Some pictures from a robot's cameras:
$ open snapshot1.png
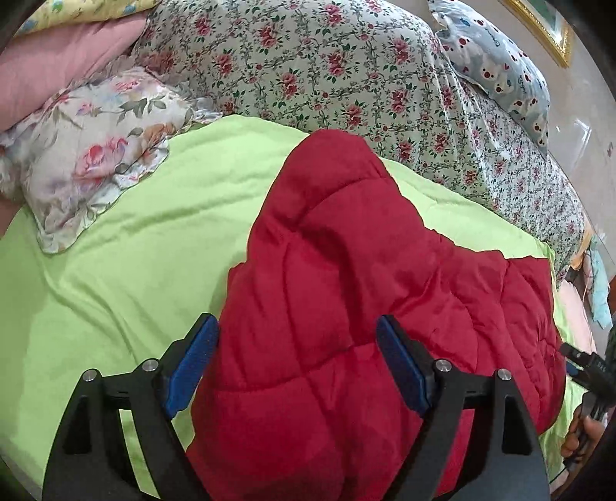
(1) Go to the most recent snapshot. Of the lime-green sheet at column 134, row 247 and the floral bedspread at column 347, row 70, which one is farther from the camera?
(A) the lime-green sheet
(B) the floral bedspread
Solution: B
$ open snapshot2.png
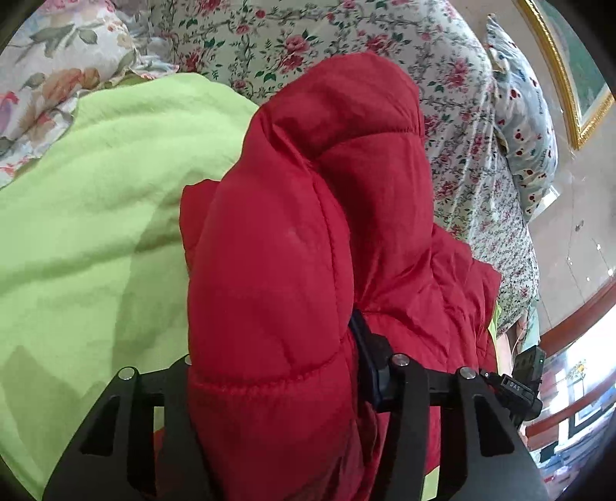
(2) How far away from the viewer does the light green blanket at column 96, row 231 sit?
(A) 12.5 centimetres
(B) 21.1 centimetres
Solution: A
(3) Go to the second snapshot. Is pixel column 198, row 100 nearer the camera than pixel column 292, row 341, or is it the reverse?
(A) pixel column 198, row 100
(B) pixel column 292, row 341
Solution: B
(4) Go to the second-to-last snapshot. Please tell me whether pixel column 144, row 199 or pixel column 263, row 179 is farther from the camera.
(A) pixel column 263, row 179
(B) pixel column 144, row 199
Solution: A
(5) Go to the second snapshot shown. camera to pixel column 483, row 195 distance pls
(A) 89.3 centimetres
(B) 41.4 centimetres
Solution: B
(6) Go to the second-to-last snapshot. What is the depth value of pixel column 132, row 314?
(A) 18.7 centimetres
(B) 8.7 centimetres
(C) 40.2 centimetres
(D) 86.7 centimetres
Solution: A
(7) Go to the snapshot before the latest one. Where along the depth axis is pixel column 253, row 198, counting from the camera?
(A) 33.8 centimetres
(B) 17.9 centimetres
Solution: A
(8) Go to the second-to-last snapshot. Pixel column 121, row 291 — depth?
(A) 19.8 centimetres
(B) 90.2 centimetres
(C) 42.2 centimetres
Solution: A
